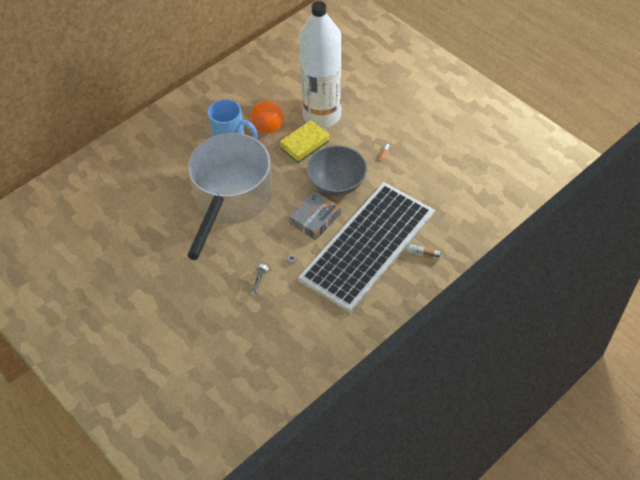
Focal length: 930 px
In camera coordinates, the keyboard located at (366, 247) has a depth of 6.1 ft.
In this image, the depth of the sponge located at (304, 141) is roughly 6.7 ft.
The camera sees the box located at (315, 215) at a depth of 6.3 ft.
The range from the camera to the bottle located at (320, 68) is 6.4 ft.
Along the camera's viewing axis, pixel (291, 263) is 6.1 ft out.
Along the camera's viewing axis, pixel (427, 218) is 6.3 ft out.
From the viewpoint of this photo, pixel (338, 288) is 5.9 ft away.
